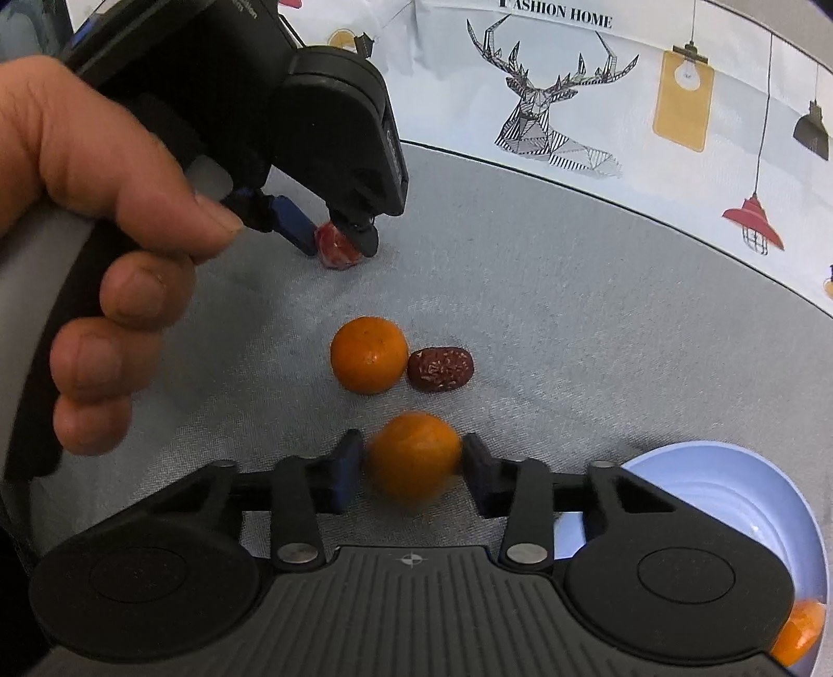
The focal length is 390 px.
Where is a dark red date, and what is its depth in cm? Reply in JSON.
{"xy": [439, 368], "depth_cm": 18.7}
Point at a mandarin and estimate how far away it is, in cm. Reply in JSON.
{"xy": [414, 458], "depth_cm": 12.8}
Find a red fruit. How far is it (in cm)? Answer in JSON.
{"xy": [339, 252], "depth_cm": 22.7}
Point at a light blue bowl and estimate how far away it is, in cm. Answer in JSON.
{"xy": [729, 500], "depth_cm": 13.6}
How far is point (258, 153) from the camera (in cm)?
11.4
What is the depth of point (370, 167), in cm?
13.1
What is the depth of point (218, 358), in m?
0.210
